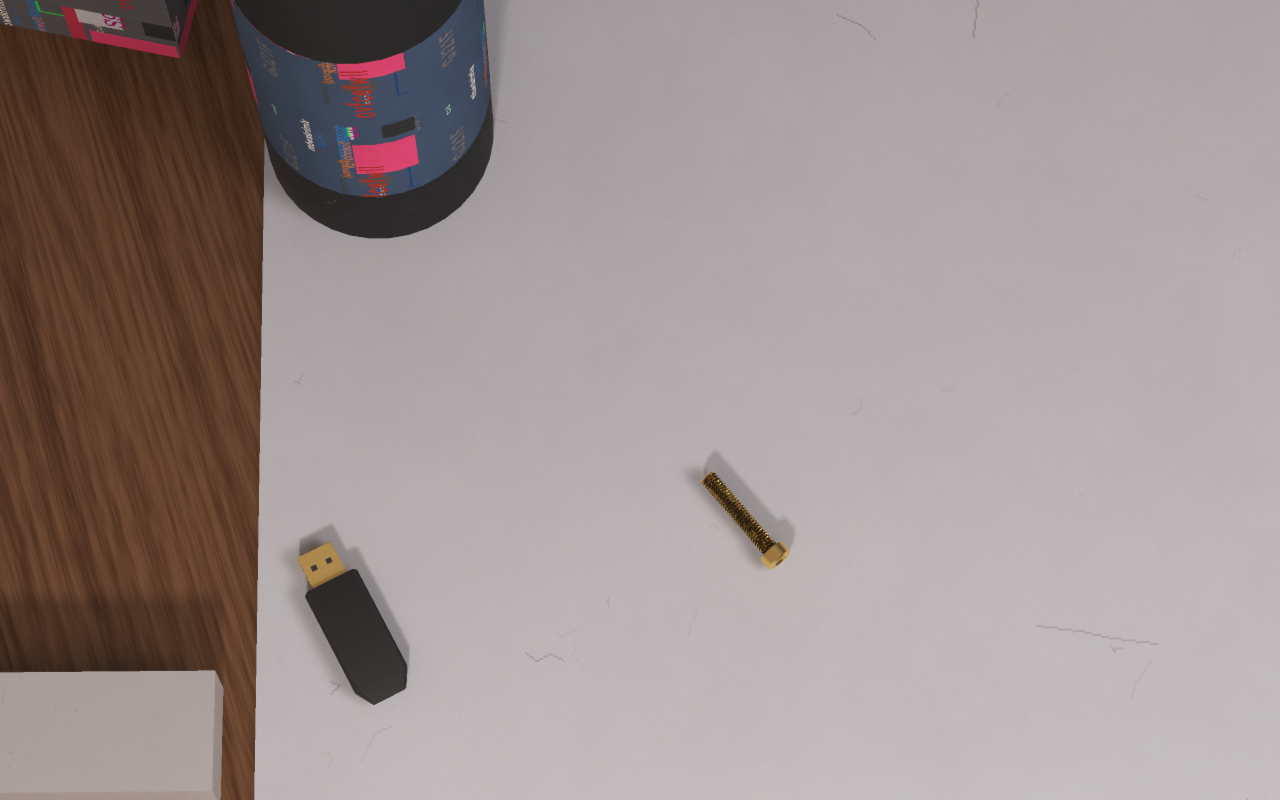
Q: So how far is the bolt at 746,522 from the spot at 295,1?
A) 13.3 centimeters B) 46.0 centimeters C) 24.7 centimeters D) 85.6 centimeters
A: C) 24.7 centimeters
Q: distance camera the bolt at 746,522
A) 70.9 centimeters B) 187.6 centimeters C) 305.1 centimeters D) 115.3 centimeters
A: D) 115.3 centimeters
Q: Need depth of the USB stick at 353,626 from the camera.
A) 200.0 centimeters B) 114.0 centimeters
A: B) 114.0 centimeters
Q: How far does the spot at 339,153 lie from the point of view of this shot?
A) 63.0 centimeters B) 111.5 centimeters C) 197.4 centimeters
A: B) 111.5 centimeters
Q: How far away from the viewer does the spot at 295,1 sit?
A) 59.0 centimeters B) 100.9 centimeters
A: B) 100.9 centimeters
